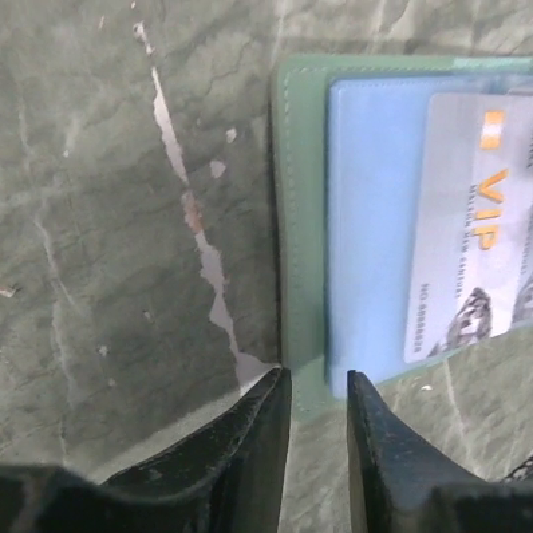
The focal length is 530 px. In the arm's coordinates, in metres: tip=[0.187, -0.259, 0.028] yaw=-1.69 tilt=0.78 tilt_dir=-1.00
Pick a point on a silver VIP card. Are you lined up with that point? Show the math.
Silver VIP card: pixel (481, 174)
Going straight down, the gripper lands at: (312, 364)
Offset right in the image ≈ 0.059 m
Offset up in the image ≈ 0.052 m
Image right, in the arm's axes = (cos(yaw), sin(yaw)) = (cos(-1.69), sin(-1.69)) = (-0.119, -0.993)
Image up, in the arm's axes = (-sin(yaw), cos(yaw)) = (0.993, -0.119)
Move = offset right · image right + offset up · image up = 0.059 · (-0.119, -0.993) + 0.052 · (0.993, -0.119) = (0.045, -0.065) m
Target = tip + move = (0.187, -0.259) + (0.045, -0.065) = (0.232, -0.324) m
Distance to move = √(0.045² + (-0.065)²) = 0.079 m
Lined up (within 0.02 m)? 0.079 ≥ 0.02, so no
